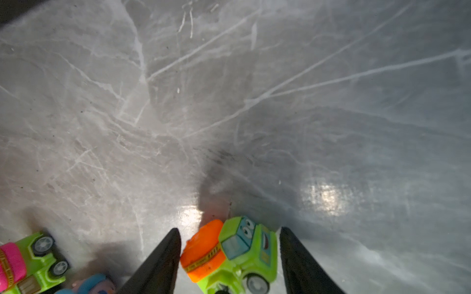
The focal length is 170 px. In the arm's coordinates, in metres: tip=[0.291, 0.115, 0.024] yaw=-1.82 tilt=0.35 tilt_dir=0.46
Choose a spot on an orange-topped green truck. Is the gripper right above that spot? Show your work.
Orange-topped green truck: pixel (237, 251)
Spot straight below the gripper: (228, 236)
Offset right in the image ≈ 0.007 m
Offset up in the image ≈ 0.002 m
Image right, in the arm's axes = (cos(yaw), sin(yaw)) = (cos(-1.82), sin(-1.82)) = (-0.247, -0.969)
Image up, in the arm's axes = (-sin(yaw), cos(yaw)) = (0.969, -0.247)
Move = offset right × image right + offset up × image up = 0.007 × (-0.247, -0.969) + 0.002 × (0.969, -0.247) = (0.000, -0.007) m
Target = tip + move = (0.291, 0.115) + (0.000, -0.007) = (0.291, 0.108) m
Distance to move = √(0.000² + (-0.007)²) = 0.007 m
Lined up (within 0.02 m)? 0.007 < 0.02, so yes
